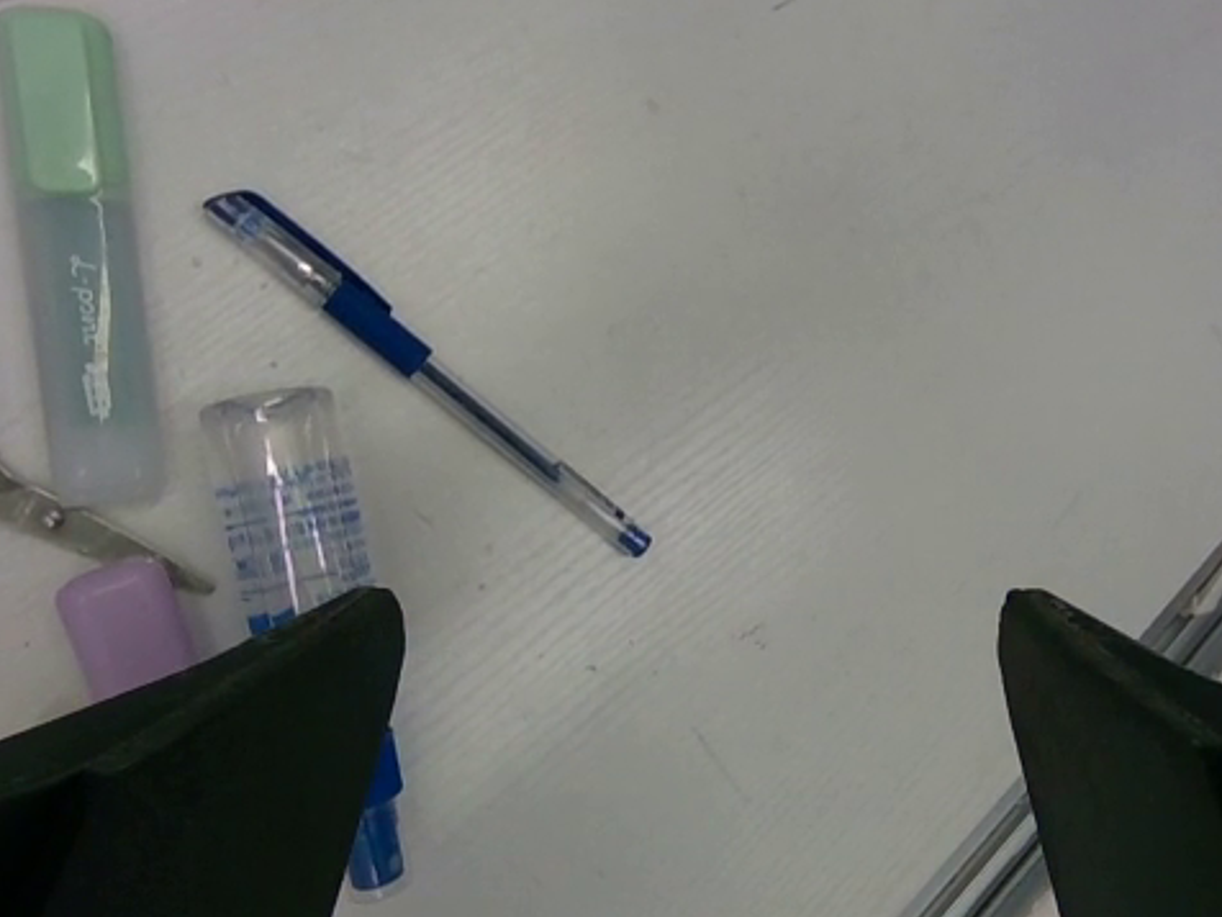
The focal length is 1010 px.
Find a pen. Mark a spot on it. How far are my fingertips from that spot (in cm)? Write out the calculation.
Where the fingertips would meet: at (696, 608), depth ~ 14.9 cm
Pen: at (258, 227), depth ~ 25.6 cm
Ahead = object depth - fingertip depth = 25.6 - 14.9 = 10.7 cm
Right of the fingertips ~ -11.7 cm
Down from the fingertips ~ -8.6 cm
Total distance = sqrt(ahead**2 + right**2 + down**2) = sqrt(10.7**2 + (-11.7)**2 + (-8.6)**2) = 18.0 cm
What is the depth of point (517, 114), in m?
0.290
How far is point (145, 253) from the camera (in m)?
0.249
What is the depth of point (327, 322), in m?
0.268
